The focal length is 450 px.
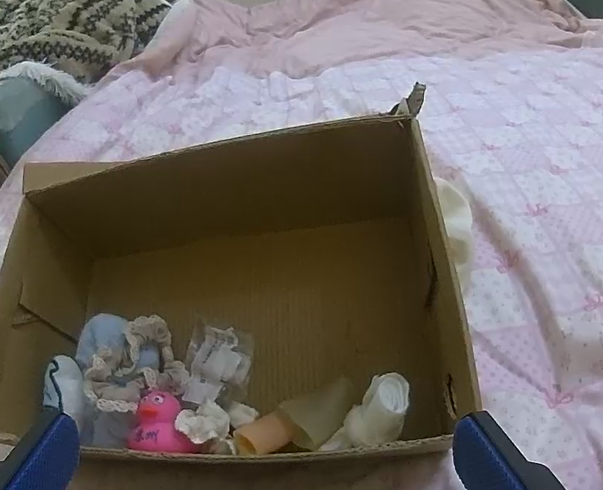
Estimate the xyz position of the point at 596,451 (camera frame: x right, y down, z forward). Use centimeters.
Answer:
(18.2, 11.9, 21.1)

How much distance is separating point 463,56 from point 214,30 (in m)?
0.69

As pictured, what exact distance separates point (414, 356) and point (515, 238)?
17.1 cm

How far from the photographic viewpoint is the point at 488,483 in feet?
0.27

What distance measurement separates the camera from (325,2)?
132.0cm

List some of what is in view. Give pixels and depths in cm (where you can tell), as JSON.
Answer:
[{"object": "pink rubber duck", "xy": [159, 420], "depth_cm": 24.7}, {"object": "clear packet", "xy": [218, 353]}, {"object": "lace-trimmed cloth", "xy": [128, 365]}, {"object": "open cardboard box", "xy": [214, 188], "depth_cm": 30.8}]

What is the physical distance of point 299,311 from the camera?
1.032 feet

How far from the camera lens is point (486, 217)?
0.41 metres

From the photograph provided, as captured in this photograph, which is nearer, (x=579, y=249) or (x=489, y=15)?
(x=579, y=249)

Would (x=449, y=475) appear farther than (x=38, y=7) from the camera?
No

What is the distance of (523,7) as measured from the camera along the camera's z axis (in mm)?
1072

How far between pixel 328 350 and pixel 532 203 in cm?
26.8

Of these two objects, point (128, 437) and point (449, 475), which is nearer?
point (449, 475)

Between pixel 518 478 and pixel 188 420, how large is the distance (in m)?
0.21

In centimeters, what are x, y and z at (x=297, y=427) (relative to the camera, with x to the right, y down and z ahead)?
(-0.2, 10.5, 24.6)

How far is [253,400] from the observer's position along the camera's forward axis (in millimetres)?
284

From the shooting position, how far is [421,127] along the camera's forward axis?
1.880 ft

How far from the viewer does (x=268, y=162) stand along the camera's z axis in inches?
11.36
